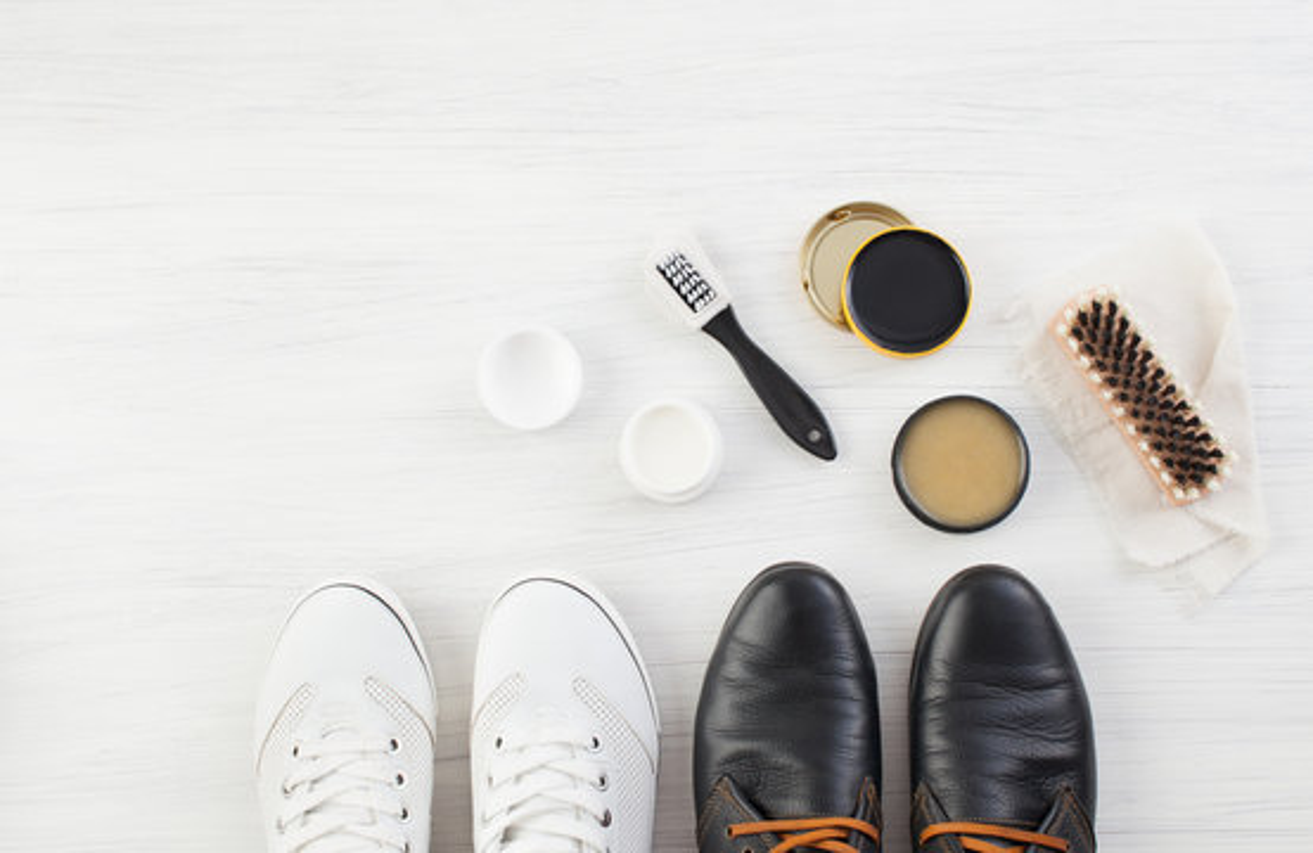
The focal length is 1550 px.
Question: Give me the width of the white plastic lid @ column 529, row 377, please. In inches, please.
Answer: 2.3 inches

Question: Would you mind estimating how wide the small tin of brown polish @ column 961, row 465 is (inches)?
Answer: 3.0 inches

Question: the depth at the small tin of brown polish @ column 961, row 465 (inches)?
Answer: 33.0 inches

Question: Looking at the picture, what's the actual width of the white cloth rag (inches)?
Answer: 4.2 inches

Question: What is the longest dimension of the round metal tin @ column 840, row 252 (inches)?
Answer: 2.5 inches

